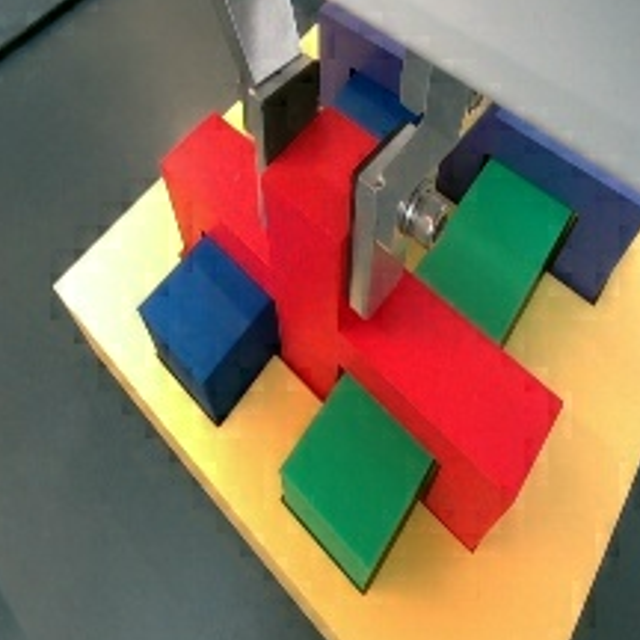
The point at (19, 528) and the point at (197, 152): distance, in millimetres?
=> Around 164mm.
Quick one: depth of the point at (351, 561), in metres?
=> Around 0.145m.
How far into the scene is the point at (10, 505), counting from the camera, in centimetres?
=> Around 22.3cm.
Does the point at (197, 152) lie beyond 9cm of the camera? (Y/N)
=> Y.
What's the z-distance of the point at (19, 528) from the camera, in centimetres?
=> Around 21.8cm.
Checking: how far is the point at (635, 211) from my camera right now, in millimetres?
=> Around 175mm.
